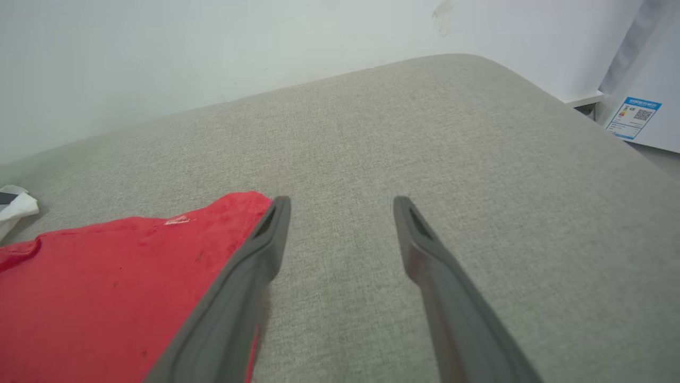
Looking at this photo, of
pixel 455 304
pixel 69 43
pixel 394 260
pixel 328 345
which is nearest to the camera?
pixel 455 304

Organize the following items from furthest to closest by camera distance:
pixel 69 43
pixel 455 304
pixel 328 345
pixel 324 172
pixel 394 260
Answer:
pixel 69 43
pixel 324 172
pixel 394 260
pixel 328 345
pixel 455 304

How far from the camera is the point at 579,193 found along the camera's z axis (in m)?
0.18

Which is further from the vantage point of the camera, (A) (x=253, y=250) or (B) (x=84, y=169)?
(B) (x=84, y=169)

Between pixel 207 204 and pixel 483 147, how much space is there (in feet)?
0.79

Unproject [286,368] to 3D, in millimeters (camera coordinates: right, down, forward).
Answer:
(-28, 96, 135)

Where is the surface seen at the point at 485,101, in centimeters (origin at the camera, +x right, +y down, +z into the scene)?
(15.8, -9.3, 27.5)

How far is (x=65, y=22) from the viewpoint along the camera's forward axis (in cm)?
40.1

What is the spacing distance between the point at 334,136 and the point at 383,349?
0.18 meters

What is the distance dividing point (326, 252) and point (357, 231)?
26 millimetres

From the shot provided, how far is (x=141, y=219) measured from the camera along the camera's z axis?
0.21m

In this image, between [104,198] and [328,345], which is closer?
[328,345]

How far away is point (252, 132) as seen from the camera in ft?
0.94

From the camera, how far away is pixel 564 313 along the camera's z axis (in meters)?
0.14

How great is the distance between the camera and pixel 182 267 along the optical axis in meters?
0.17

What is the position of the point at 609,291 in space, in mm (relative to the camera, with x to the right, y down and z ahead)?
(154, 59, 139)

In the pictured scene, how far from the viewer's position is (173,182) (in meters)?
0.24

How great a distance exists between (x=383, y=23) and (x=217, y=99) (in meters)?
0.36

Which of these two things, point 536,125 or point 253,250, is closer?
point 253,250

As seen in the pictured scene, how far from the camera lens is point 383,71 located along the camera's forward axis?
367mm

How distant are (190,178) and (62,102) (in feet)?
1.63

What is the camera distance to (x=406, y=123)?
0.26 m

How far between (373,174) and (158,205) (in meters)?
0.19
